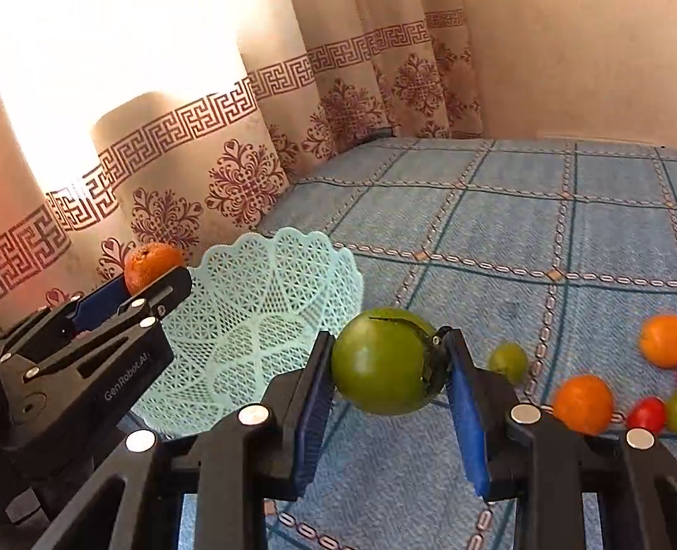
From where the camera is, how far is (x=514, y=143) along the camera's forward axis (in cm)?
50.8

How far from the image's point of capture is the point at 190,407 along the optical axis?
11.43 inches

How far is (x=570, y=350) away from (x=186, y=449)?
0.26 m

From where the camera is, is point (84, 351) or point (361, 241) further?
point (361, 241)

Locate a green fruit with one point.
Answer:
(383, 361)

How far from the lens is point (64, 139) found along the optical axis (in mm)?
292

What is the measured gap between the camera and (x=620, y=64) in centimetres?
71.9

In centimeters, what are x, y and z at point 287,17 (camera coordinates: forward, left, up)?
(49.1, 9.0, 38.6)

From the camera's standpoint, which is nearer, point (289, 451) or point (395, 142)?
point (289, 451)

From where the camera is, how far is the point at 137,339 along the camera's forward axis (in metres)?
0.13

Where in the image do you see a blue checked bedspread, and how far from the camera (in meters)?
(613, 231), 0.303 meters

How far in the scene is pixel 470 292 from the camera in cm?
31.4

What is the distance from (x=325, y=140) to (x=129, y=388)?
562mm

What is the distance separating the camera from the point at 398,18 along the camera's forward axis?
26.23 inches

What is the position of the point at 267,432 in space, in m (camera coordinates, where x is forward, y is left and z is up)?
(0.077, 0.016, -0.033)

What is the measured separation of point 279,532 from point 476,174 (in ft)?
1.42

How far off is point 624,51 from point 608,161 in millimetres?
664

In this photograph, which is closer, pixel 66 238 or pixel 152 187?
pixel 66 238

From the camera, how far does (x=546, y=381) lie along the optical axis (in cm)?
23.1
